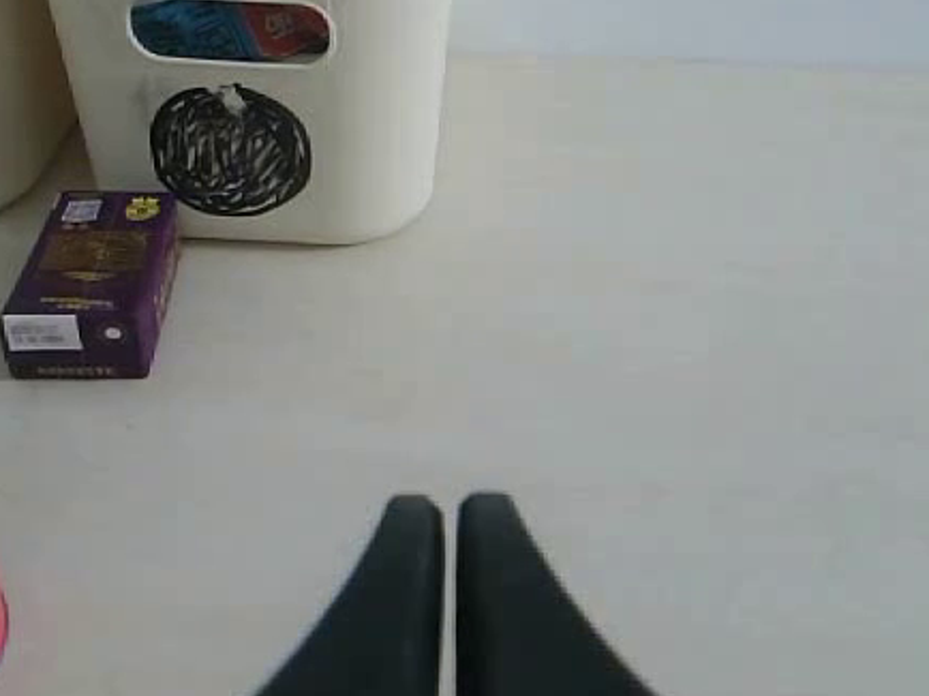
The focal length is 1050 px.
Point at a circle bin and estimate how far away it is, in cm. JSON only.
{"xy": [352, 116], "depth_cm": 43.2}
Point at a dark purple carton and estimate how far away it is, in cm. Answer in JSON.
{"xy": [86, 309], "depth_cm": 38.4}
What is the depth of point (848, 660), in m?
0.309
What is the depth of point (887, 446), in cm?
38.3
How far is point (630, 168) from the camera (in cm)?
54.6
